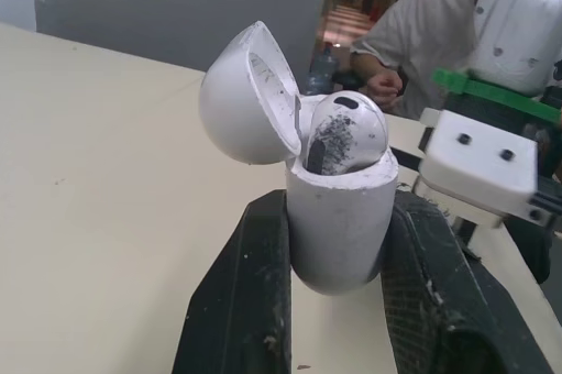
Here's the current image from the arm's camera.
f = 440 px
the earbud near (x=349, y=125) grasp width (inches):
0.5
